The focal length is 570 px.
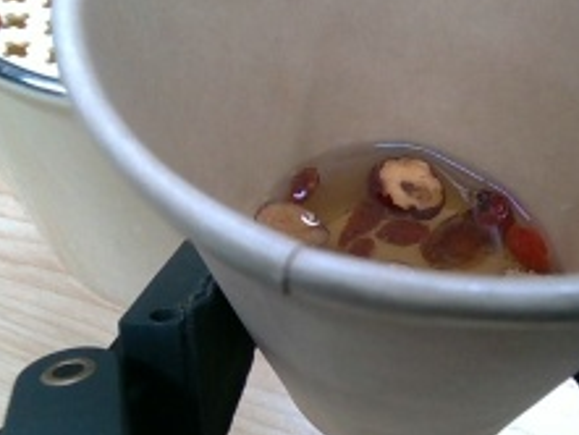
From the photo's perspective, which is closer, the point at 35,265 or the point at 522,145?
the point at 522,145

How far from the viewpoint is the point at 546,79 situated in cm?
8.9

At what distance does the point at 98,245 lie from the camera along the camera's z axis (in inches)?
7.34

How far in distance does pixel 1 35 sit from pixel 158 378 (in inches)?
5.02

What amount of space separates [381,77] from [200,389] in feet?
0.201

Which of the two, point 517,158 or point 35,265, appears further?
point 35,265

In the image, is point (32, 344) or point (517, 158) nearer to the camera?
point (517, 158)

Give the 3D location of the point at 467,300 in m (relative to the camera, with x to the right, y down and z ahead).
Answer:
(0.012, 0.006, 0.037)

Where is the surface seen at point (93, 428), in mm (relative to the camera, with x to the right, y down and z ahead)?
(-20, 22, 61)

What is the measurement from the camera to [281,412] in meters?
0.208

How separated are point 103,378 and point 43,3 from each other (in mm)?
138

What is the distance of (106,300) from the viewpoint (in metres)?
0.231

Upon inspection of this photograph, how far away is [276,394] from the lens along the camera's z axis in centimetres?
21.1

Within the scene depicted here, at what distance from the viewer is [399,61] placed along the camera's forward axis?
99mm

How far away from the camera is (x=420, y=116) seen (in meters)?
0.109

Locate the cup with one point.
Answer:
(436, 326)

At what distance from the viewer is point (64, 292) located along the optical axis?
234mm
